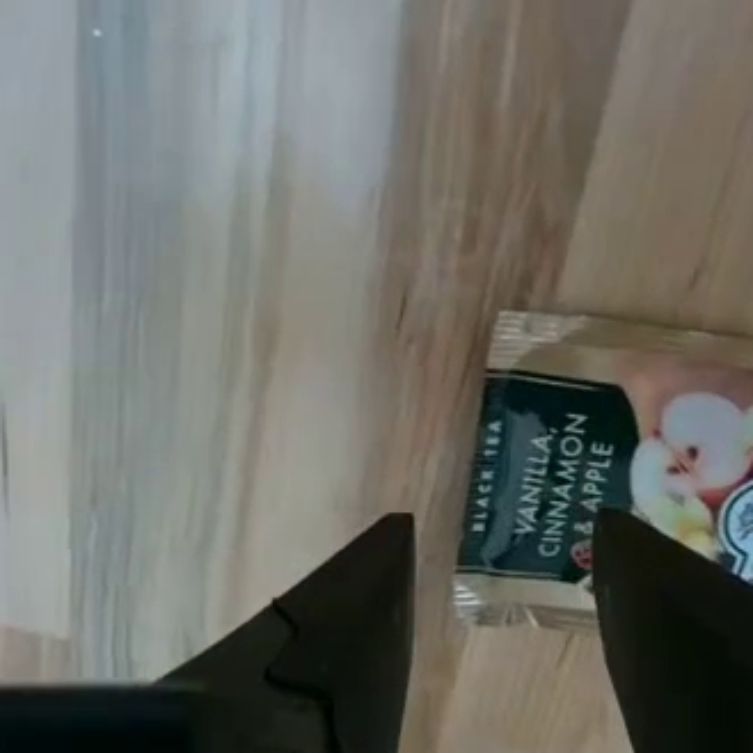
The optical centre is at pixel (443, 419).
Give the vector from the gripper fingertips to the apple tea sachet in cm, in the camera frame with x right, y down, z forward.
[3.8, -1.7, 2.7]

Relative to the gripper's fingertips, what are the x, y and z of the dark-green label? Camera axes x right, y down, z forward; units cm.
[1.1, -1.8, 2.8]

